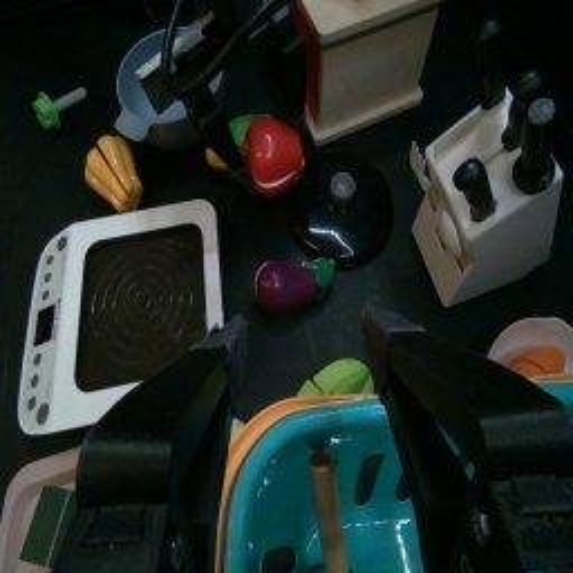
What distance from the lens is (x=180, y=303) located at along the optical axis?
326 millimetres

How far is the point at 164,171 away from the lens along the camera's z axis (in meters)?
0.43

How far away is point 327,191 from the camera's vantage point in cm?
38.9

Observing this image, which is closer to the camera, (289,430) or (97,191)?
(289,430)

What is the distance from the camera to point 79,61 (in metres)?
0.53

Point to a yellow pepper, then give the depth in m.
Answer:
(113, 164), 0.382 m

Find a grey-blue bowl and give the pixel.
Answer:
(133, 90)

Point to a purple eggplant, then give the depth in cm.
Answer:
(287, 283), 32.4 cm

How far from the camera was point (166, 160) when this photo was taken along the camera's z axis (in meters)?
0.44

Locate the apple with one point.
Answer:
(274,153)

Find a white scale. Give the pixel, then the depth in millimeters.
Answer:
[126, 303], 327 millimeters

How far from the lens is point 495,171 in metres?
0.25

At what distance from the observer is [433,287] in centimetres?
36.1

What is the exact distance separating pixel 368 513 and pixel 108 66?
0.56m

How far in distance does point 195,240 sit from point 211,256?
2.3 centimetres

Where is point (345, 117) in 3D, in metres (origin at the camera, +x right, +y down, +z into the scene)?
(0.071, -0.154, 0.431)

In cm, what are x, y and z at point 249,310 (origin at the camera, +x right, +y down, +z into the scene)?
(-3.9, 1.9, 35.5)

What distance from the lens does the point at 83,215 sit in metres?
0.41

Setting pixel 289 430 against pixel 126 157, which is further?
pixel 126 157

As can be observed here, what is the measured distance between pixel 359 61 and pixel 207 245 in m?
0.22

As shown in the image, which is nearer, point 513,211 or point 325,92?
point 513,211

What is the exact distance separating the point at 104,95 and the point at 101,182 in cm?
17.3

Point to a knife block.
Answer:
(504, 240)
